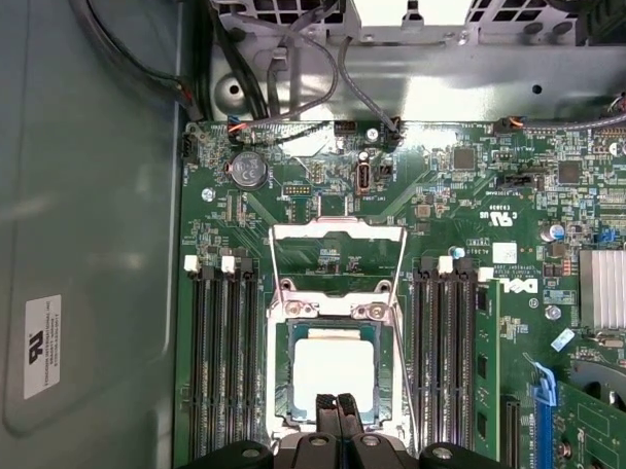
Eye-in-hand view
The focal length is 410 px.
- need distance the silver-topped cpu at (333, 372) to point (604, 453)
(in inches)
- approx. 4.9 in
- Compare point (42, 375) with the cpu cover at (333, 311): which one is closer to the camera?
- point (42, 375)
- How far does the silver-topped cpu at (333, 372) lie from the point of view of this shot (inches)?
- approx. 8.6 in
- how far away is point (607, 63) from the camera in this shot
(in inches)
- approx. 9.8 in
- Using depth, how far is point (607, 63) from the cpu cover at (333, 311) (inches)?
- approx. 8.8 in
